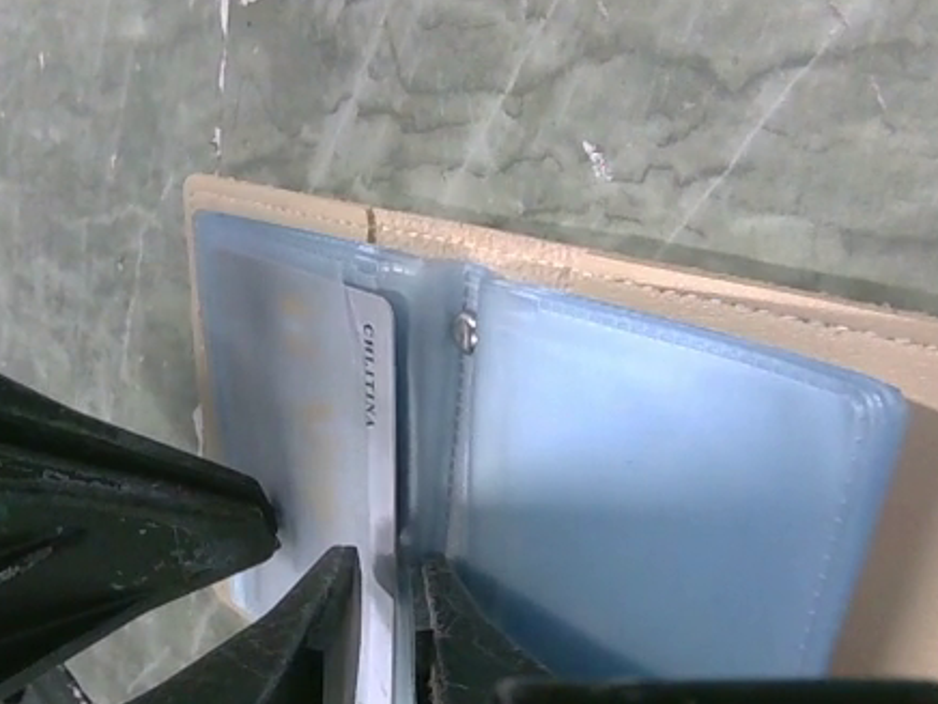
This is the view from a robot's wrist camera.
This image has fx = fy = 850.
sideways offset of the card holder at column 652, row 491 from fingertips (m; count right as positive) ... +0.032
